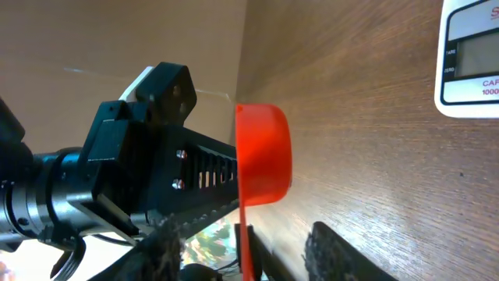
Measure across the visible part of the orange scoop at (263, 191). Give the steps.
Physical span: about 2.5 cm
Edges: (239, 193), (287, 190)
Span in the image = sqrt((287 - 239)^2 + (193 - 190)^2) = 48 px
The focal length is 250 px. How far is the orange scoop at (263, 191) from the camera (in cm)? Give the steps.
Distance from the camera = focal length * physical span / span in the image = 250 * 2.5 / 48 = 13.0 cm
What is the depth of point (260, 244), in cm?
48.1
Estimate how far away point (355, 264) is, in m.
0.06
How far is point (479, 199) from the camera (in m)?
0.15
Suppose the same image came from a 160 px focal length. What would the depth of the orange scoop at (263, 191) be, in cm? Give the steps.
Distance from the camera = focal length * physical span / span in the image = 160 * 2.5 / 48 = 8.3 cm
